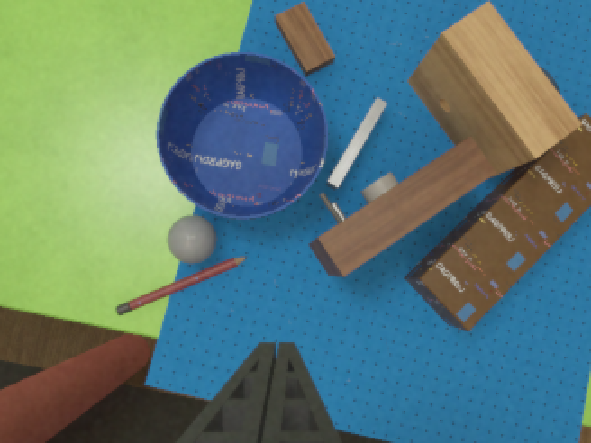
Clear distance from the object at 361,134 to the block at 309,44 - 2.1 in
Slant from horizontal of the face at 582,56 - 0°
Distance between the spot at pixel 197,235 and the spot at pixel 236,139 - 3.8 in
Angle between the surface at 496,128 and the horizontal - 90°
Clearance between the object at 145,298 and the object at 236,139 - 1.5 in
